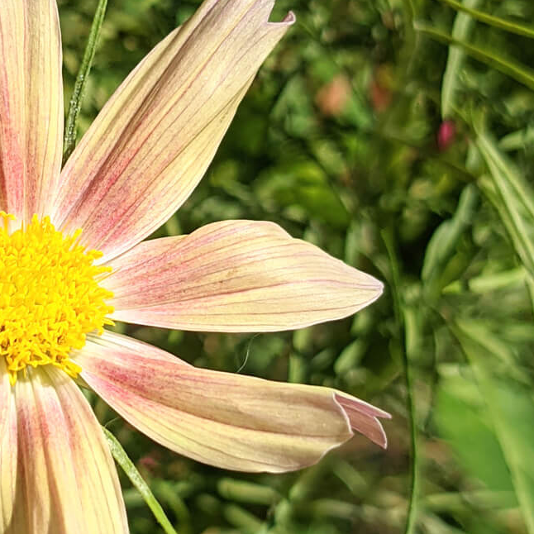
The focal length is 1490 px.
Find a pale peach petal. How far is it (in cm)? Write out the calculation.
Pixel: (221, 409)
Edges: (81, 374), (382, 441)
Apparent size = sqrt((382 - 81)**2 + (441 - 374)**2) = 308 px
Physical size ~ 2.8 cm
Distance = focal length * physical size / apparent size = 1490 * 2.8 / 308 = 13.5 cm
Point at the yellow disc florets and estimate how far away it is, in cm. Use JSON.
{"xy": [26, 293], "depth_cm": 14.1}
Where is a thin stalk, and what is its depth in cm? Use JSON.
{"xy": [416, 456], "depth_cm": 15.5}
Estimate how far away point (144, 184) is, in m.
0.148
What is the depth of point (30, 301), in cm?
14.1
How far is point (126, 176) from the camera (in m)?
0.149
